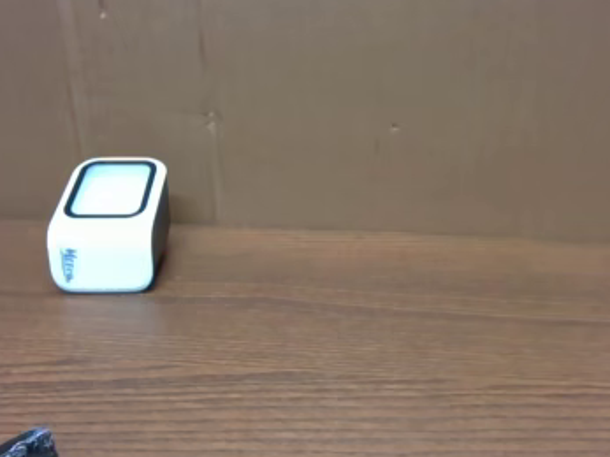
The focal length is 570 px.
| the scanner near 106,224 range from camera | 19.5 in. |
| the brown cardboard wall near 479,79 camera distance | 22.1 in. |
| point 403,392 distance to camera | 15.0 in. |
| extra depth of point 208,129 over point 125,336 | 6.5 in. |
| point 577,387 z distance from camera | 15.1 in. |
